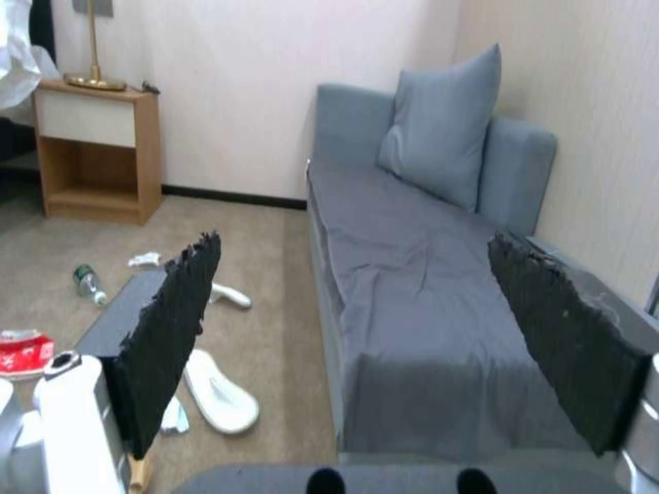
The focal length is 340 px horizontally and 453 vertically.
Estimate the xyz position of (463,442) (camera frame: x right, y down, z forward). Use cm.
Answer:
(24.6, 27.7, 62.2)

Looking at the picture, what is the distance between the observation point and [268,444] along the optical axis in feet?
2.495

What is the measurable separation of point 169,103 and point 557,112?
1730 millimetres

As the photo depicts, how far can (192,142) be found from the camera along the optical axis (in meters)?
1.787

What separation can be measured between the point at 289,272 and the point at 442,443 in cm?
89.6

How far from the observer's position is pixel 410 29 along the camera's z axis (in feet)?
5.867

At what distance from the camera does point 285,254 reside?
5.015 ft

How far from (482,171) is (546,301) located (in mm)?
1328

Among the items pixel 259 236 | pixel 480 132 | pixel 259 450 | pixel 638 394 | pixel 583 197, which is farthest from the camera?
pixel 259 236

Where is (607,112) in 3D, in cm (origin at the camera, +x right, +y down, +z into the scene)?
(78.2, -28.4, 94.0)

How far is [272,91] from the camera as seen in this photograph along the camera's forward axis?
1.780 metres

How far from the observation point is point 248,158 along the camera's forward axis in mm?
1855

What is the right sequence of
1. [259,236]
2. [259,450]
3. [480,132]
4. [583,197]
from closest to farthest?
[259,450], [583,197], [480,132], [259,236]

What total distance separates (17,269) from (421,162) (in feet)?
4.966

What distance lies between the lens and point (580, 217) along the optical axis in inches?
39.94

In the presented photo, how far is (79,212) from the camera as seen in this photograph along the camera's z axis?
1441mm

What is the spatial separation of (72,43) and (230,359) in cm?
150.7

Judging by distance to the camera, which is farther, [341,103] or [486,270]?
[341,103]

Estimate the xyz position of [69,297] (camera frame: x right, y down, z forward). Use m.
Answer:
(-0.821, 0.120, 1.030)

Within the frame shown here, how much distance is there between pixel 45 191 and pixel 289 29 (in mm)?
1233

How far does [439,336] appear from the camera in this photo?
1.977 ft

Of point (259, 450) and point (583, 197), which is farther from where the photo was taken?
point (583, 197)

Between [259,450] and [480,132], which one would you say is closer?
[259,450]
